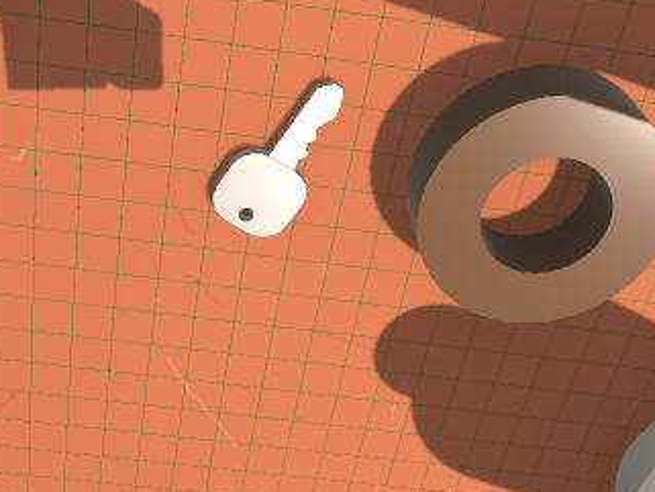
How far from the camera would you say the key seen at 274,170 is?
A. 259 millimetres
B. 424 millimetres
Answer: A. 259 millimetres
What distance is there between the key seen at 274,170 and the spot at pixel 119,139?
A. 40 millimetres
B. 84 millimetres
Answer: A. 40 millimetres
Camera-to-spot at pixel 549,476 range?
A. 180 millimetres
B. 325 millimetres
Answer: B. 325 millimetres
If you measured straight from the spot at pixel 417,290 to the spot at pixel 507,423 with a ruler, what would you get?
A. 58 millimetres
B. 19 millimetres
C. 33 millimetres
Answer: A. 58 millimetres
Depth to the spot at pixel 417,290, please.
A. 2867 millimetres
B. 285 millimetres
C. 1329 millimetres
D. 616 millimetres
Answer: B. 285 millimetres
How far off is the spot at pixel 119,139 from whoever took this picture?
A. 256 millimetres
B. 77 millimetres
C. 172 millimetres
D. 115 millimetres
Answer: A. 256 millimetres
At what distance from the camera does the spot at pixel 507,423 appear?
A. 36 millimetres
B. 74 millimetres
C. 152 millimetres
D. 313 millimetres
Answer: D. 313 millimetres
